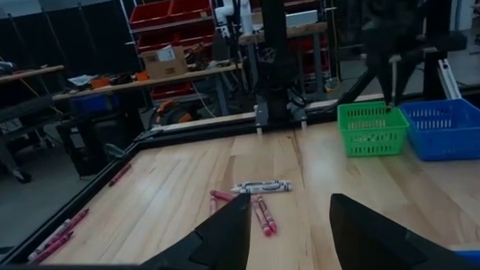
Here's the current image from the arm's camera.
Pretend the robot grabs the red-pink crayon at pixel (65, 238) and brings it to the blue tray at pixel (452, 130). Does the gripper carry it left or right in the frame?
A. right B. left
A
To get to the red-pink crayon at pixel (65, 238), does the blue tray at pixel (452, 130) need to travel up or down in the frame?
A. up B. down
B
